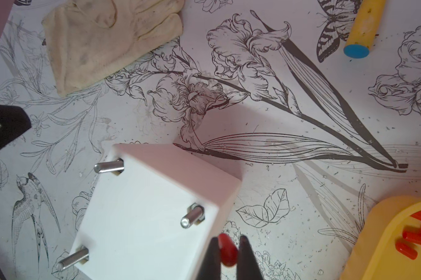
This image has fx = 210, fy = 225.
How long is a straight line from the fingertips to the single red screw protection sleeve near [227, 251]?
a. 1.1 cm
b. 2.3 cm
a
